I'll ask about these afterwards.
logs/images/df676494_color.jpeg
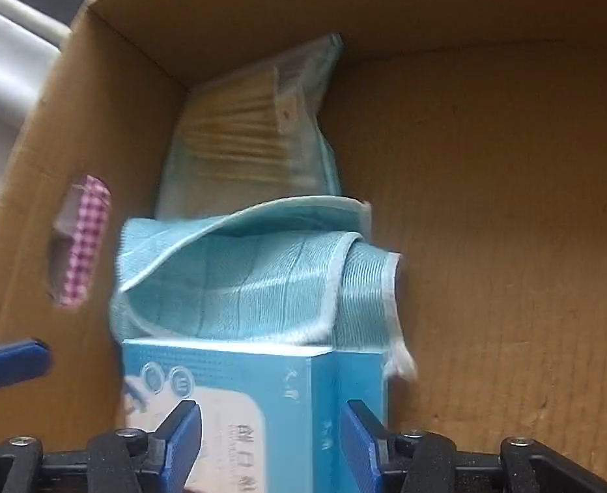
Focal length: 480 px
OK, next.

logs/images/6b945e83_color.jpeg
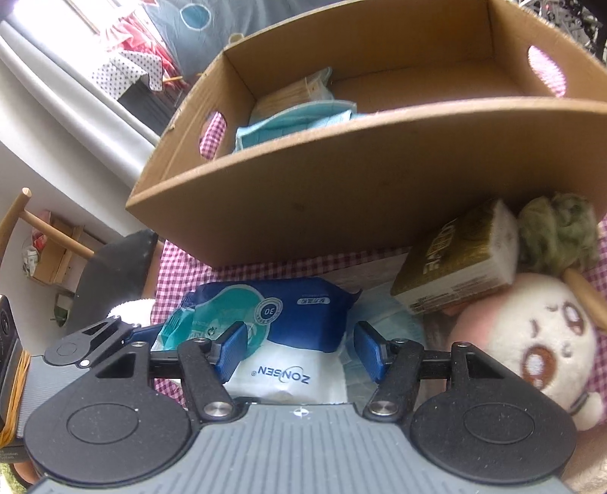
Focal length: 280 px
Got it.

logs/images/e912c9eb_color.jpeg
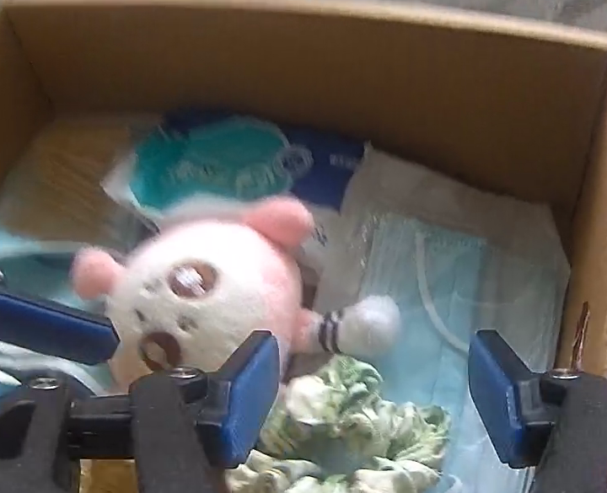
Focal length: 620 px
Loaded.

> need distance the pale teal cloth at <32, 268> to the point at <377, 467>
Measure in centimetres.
Around 22 cm, point to point.
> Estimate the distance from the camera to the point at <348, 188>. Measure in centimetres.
31 cm.
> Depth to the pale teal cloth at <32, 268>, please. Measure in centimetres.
Its depth is about 33 cm.
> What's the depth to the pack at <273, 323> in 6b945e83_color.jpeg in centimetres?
Close to 14 cm.
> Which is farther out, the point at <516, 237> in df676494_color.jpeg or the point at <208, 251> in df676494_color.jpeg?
The point at <208, 251> in df676494_color.jpeg lies farther out.
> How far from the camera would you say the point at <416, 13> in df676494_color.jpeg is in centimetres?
It's roughly 22 cm from the lens.
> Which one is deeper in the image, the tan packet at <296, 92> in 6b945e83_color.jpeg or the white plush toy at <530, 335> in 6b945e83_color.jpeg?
It's the tan packet.
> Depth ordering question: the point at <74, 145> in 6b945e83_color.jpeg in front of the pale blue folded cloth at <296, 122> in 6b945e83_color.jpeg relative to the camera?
no
